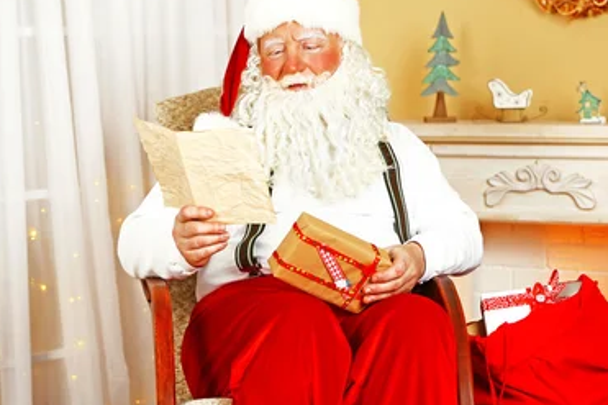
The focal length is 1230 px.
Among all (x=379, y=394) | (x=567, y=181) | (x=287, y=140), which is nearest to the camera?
(x=379, y=394)

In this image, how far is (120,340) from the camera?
11.3 feet

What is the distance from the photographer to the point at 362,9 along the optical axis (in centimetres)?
451

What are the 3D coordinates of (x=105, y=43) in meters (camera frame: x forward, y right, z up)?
(3.50, -0.57, 0.45)

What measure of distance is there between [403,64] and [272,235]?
183 centimetres

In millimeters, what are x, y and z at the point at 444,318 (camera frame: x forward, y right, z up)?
(2470, 284, -234)

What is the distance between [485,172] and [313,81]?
3.88 feet

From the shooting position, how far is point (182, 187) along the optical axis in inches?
98.1

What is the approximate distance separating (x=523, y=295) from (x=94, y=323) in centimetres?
126

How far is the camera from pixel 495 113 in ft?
14.0

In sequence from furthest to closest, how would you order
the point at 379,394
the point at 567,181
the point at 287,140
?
the point at 567,181
the point at 287,140
the point at 379,394

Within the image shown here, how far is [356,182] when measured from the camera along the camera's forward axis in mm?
2828

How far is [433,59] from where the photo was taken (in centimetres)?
410

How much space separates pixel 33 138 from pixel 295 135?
0.83 meters

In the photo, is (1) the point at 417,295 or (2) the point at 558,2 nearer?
(1) the point at 417,295

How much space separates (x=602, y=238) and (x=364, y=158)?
5.27 feet

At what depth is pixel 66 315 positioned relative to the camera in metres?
3.32

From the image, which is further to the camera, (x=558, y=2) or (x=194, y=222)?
(x=558, y=2)

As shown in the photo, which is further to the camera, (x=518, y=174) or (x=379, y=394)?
(x=518, y=174)

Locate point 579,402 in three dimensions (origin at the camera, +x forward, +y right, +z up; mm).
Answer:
(2526, 567, -412)

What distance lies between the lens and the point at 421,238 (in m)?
2.72

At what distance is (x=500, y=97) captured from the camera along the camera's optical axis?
396 cm

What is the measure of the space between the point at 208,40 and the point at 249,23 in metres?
0.74
